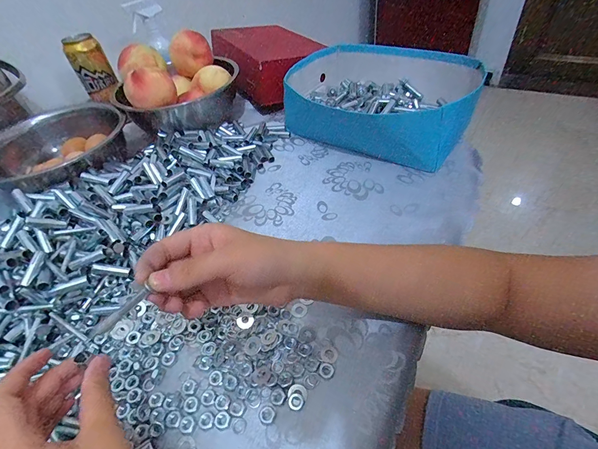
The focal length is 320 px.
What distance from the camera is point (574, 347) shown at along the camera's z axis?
0.871 feet

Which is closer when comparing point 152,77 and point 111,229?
point 111,229

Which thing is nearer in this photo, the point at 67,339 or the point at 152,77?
the point at 67,339

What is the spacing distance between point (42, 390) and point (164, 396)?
99mm

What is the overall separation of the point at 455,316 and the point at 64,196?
1.580 ft

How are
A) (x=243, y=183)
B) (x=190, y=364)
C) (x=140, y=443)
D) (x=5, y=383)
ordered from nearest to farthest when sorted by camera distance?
(x=5, y=383) → (x=140, y=443) → (x=190, y=364) → (x=243, y=183)

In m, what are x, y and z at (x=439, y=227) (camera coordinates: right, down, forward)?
(0.178, 0.004, 0.402)

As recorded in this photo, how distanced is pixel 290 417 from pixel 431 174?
0.368 m

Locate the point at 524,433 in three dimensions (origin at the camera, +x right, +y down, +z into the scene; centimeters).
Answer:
(29.6, 27.4, 41.9)

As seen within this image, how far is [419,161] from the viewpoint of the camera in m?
0.485

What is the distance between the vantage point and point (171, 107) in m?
0.538

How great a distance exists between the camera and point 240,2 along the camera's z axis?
1.082 metres

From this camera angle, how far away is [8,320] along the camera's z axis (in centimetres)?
32.2

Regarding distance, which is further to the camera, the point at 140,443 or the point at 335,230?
the point at 335,230

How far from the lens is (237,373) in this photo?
293 mm

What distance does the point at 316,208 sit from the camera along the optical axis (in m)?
0.444

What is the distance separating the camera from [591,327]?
256mm

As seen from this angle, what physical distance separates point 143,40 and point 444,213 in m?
0.729

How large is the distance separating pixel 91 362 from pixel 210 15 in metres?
1.275

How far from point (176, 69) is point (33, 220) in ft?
1.270

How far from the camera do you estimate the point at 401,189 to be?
44.9 cm

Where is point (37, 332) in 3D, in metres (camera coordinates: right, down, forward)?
(-0.267, 0.110, 0.324)

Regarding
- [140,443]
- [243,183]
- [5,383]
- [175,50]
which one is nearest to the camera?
[5,383]
